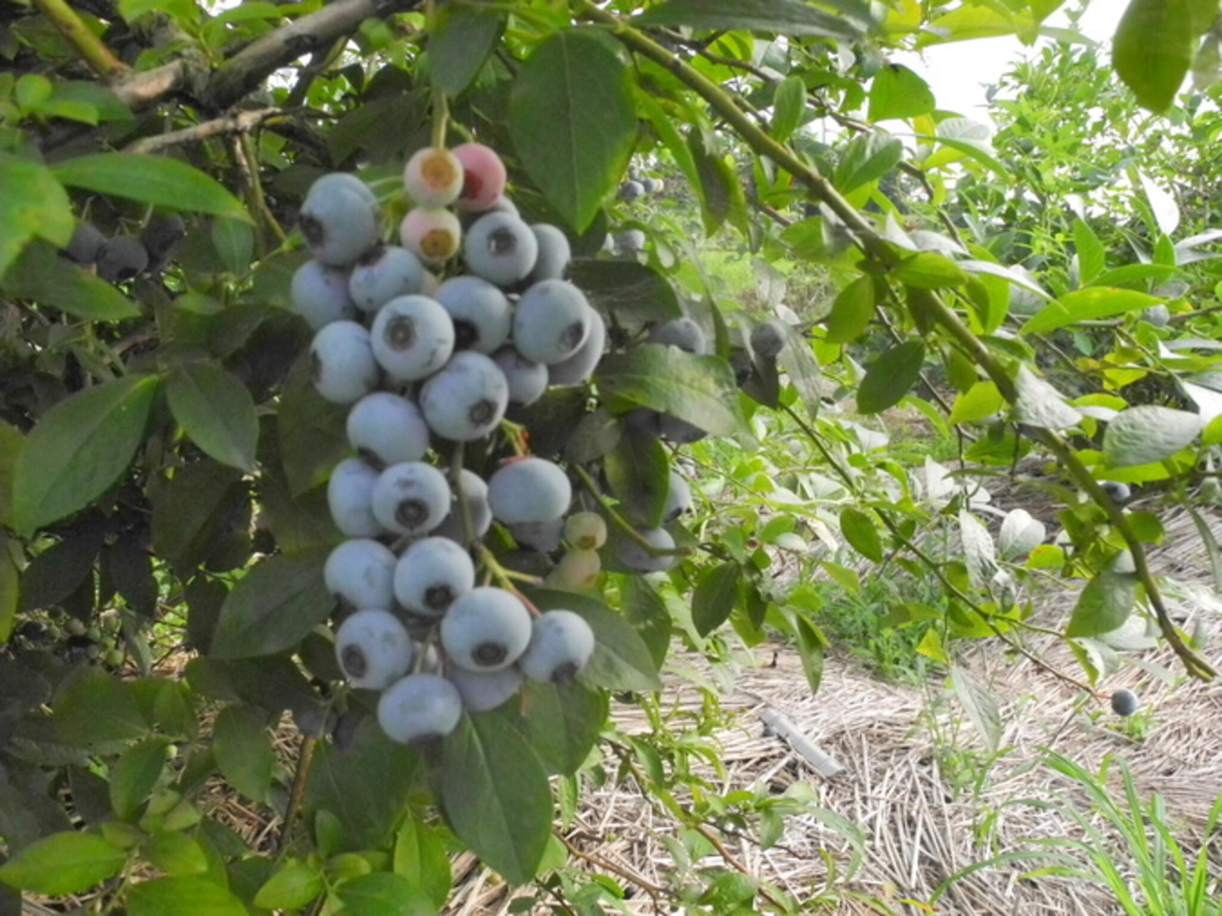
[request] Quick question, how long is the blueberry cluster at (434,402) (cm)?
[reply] 10.4 centimetres
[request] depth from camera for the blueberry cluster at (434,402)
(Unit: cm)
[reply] 24.8 centimetres
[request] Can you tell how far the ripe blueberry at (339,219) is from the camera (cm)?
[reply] 25.6 centimetres
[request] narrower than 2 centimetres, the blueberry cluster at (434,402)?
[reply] no
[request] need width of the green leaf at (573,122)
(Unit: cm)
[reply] 2.3 centimetres
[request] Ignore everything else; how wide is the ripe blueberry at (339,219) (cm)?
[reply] 1.7 centimetres
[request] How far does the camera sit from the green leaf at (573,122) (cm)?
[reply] 26.2 centimetres
